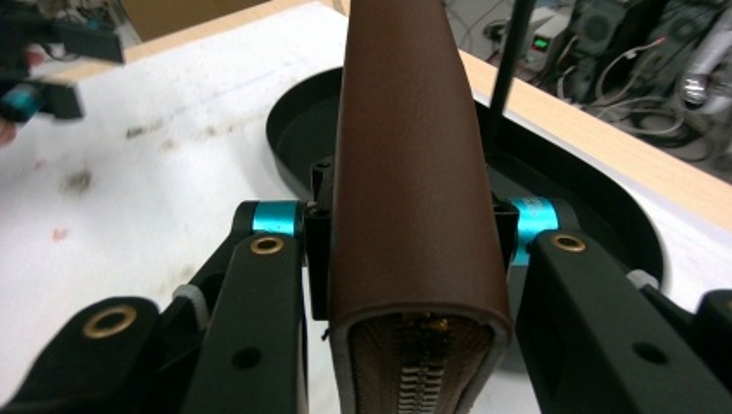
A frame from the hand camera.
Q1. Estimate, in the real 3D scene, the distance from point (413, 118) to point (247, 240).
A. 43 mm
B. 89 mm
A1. A. 43 mm

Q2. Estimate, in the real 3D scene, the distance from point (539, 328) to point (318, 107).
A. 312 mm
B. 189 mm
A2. A. 312 mm

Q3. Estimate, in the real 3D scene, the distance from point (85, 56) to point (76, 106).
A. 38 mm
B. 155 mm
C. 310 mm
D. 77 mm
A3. D. 77 mm

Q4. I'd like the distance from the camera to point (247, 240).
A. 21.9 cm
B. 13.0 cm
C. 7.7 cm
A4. C. 7.7 cm

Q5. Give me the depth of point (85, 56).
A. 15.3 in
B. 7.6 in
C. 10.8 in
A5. C. 10.8 in

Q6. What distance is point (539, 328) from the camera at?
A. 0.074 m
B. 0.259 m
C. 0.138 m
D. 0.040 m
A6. A. 0.074 m

